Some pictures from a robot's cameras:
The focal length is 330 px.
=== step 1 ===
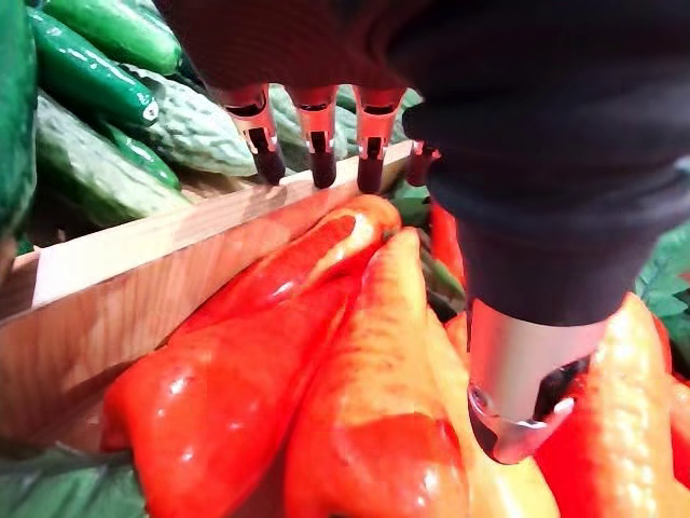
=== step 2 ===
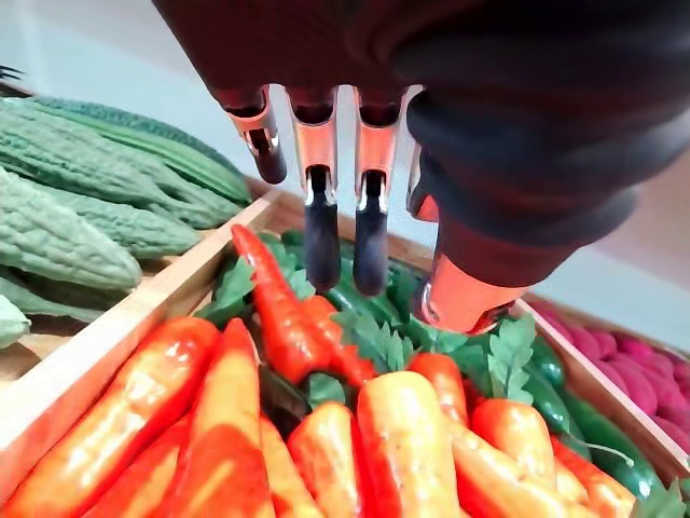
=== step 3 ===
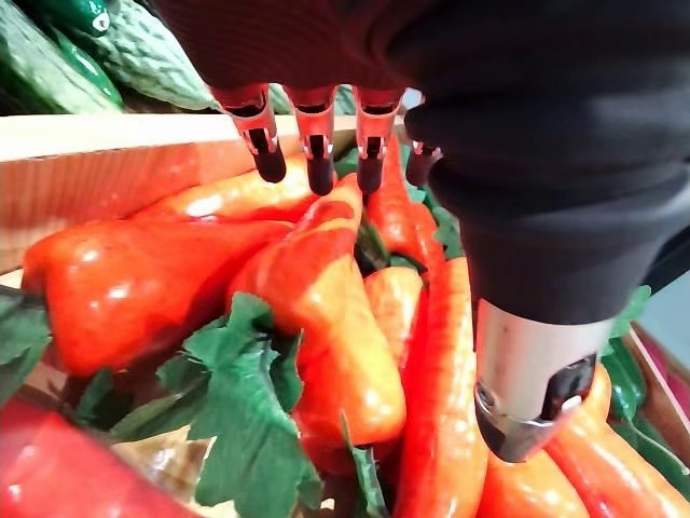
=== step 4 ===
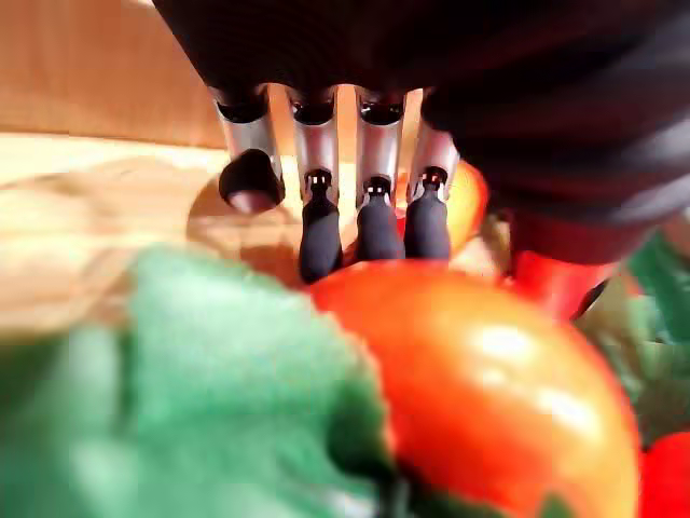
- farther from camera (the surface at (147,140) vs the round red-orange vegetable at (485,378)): The surface at (147,140)
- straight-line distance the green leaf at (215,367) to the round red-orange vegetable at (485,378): 5.9 cm
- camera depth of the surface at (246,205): 11.4 cm
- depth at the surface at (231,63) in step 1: 8.1 cm
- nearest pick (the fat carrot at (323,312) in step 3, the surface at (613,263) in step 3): The surface at (613,263) in step 3
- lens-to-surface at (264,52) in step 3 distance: 7.5 cm
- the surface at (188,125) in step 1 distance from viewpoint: 18.3 cm
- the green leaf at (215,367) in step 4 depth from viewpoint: 7.1 cm
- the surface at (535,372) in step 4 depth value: 7.3 cm
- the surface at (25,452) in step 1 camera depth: 10.8 cm
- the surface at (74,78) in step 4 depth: 15.3 cm
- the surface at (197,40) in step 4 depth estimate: 6.8 cm
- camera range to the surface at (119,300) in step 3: 11.1 cm
